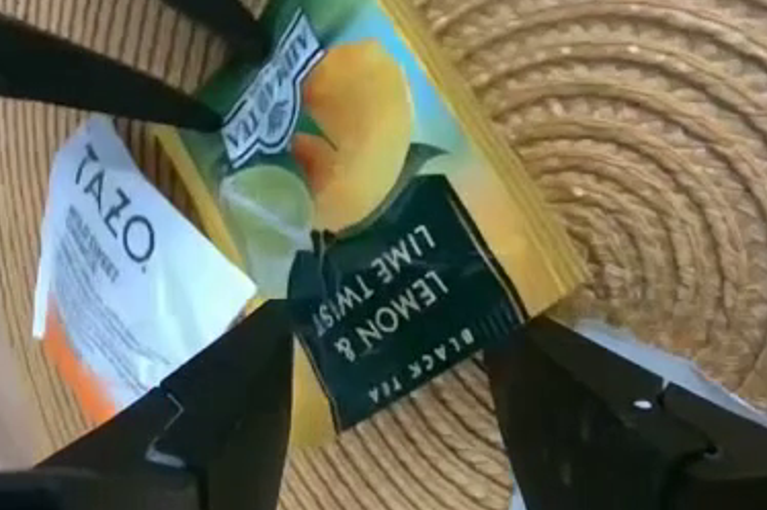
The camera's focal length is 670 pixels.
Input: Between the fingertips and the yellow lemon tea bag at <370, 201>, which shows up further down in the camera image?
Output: The fingertips.
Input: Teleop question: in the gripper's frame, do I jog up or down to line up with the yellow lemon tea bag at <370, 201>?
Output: Up.
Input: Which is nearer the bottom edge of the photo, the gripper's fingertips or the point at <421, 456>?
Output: The point at <421, 456>.
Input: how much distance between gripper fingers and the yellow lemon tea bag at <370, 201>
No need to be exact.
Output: 0.02 m.
